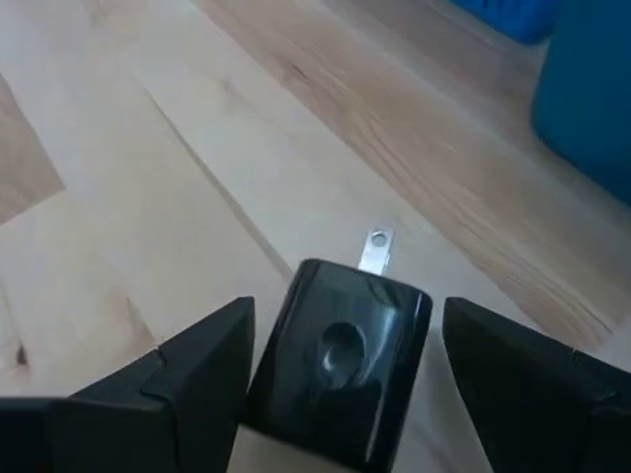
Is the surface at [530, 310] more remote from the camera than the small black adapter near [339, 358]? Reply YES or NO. YES
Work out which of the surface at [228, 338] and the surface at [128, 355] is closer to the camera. the surface at [228, 338]
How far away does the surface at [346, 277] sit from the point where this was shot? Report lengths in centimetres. around 9.3cm
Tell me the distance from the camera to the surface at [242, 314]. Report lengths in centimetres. around 9.2cm
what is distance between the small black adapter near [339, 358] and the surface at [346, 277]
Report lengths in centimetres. around 1.7cm
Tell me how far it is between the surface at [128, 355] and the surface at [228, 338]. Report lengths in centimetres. around 5.5cm
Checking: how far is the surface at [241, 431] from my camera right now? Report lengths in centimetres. around 10.9cm
